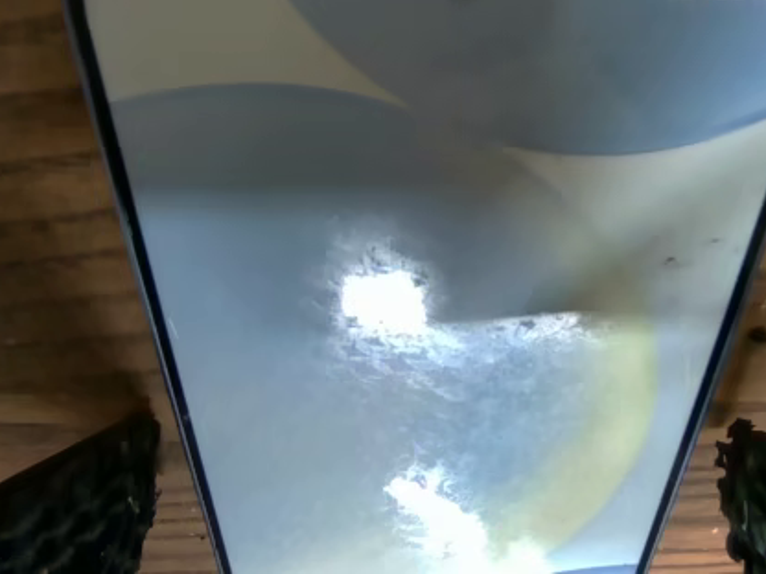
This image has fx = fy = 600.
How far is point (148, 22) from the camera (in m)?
0.055
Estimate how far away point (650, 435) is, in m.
0.088
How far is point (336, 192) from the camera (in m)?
0.065
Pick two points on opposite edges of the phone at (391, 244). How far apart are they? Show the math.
Actual size ~ 7.4 cm
Edge pixels: (127, 242), (761, 247)
Apparent size = sqrt((761 - 127)**2 + (247 - 242)**2) = 634 px
